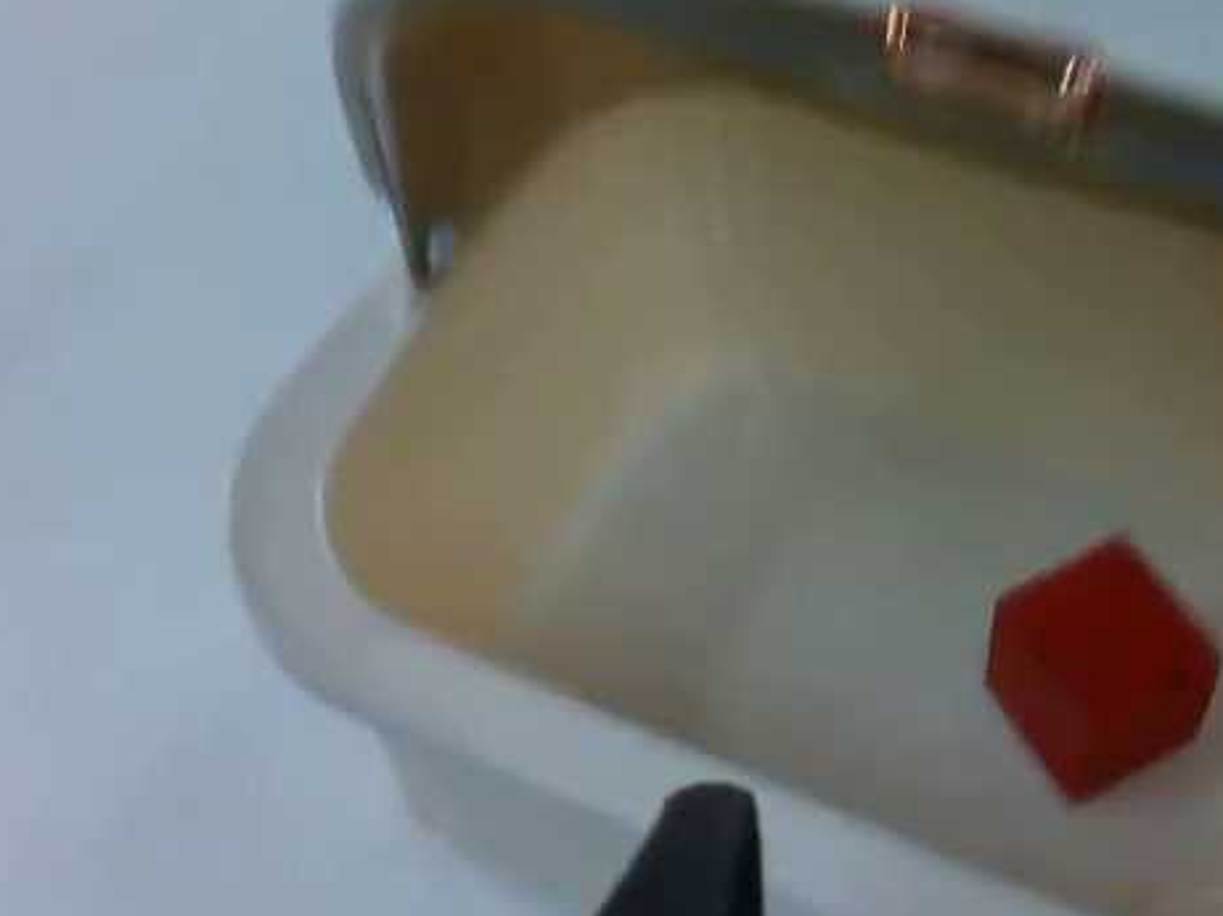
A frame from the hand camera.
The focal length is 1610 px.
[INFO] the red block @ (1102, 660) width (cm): 6.8
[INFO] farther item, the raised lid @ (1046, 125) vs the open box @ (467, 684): open box
